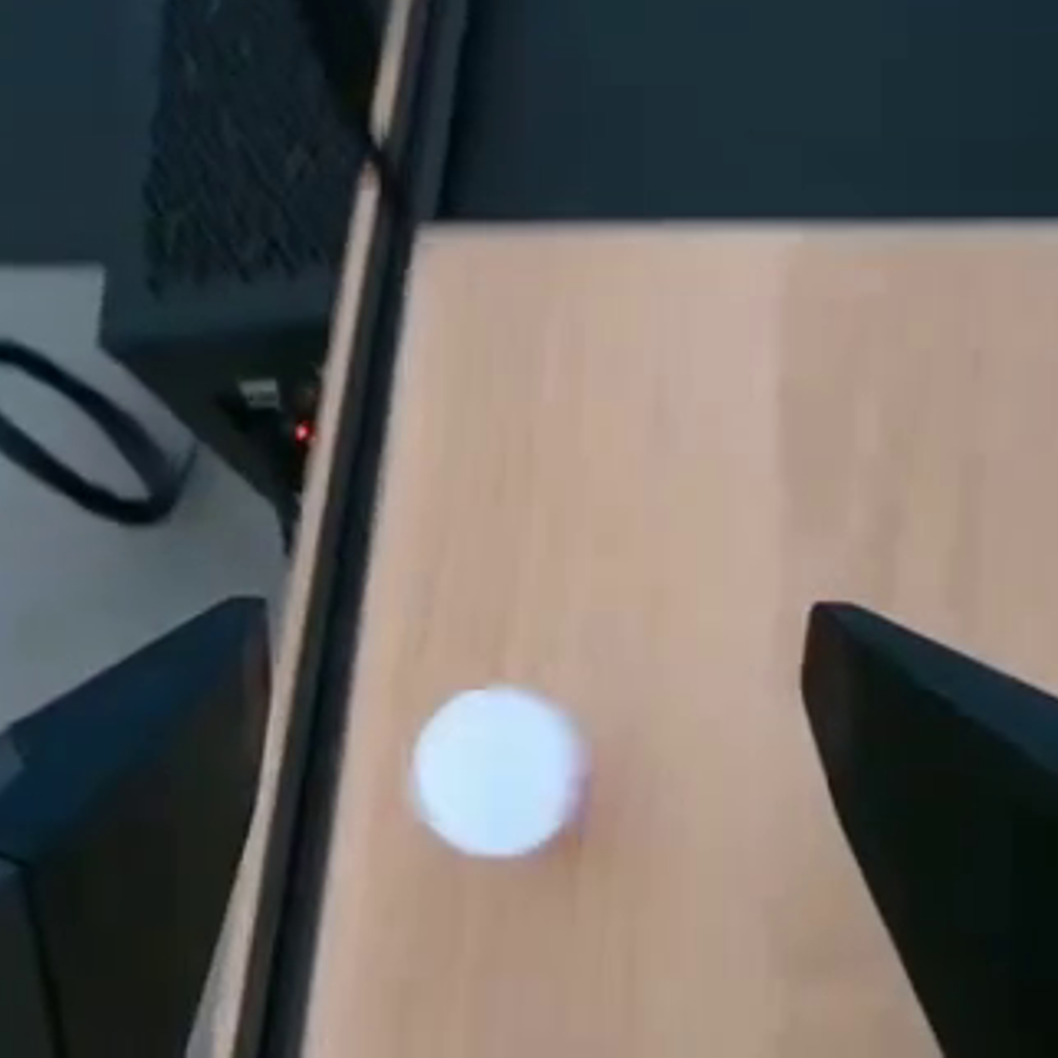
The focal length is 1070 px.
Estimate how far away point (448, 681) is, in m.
0.240
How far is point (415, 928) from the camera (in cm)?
22.3
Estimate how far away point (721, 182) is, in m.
0.320
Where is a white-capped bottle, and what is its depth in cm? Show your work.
Pixel: (497, 770)
Endpoints: (412, 772), (583, 772)
Span in the image = 583 - 412 = 171 px
True span ~ 2.8 cm
Depth = focal length * true span / span in the image = 1070 * 2.8 / 171 = 17.5 cm
